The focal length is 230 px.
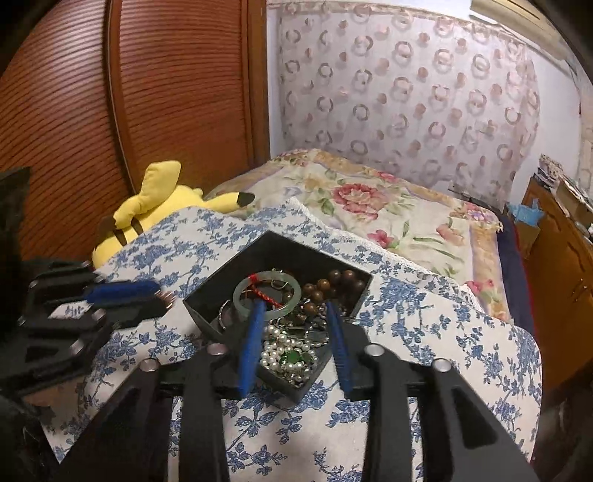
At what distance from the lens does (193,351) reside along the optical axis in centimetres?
20.2

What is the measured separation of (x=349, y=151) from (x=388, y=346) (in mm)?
1962

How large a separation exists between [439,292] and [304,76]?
2001 mm

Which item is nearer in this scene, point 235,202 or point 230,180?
point 235,202

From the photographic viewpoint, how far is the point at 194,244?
329mm

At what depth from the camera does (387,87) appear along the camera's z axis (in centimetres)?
135.2

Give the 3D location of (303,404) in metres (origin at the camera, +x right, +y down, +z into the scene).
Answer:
(0.007, 0.135, 0.167)

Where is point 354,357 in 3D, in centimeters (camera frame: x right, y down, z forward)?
(2.2, 4.0, 7.6)

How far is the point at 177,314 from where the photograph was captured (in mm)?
236

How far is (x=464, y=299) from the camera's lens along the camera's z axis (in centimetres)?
50.4

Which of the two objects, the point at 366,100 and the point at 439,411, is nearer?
the point at 439,411

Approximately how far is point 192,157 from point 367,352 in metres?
1.04

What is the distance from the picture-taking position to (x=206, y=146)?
0.93 metres

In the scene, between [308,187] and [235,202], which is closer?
[235,202]

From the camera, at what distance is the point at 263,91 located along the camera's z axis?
5.323ft

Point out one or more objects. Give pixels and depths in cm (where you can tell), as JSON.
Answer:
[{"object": "black jewelry box", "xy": [293, 252], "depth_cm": 25.1}, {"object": "green pendant", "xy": [293, 358], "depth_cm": 18.6}, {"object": "jade bangle", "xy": [239, 293]}, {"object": "yellow plush toy", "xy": [148, 208], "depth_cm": 52.9}, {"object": "ribbed wooden door", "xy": [111, 111]}]

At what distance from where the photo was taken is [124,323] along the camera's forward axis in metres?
0.10

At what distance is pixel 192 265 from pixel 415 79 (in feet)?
6.31
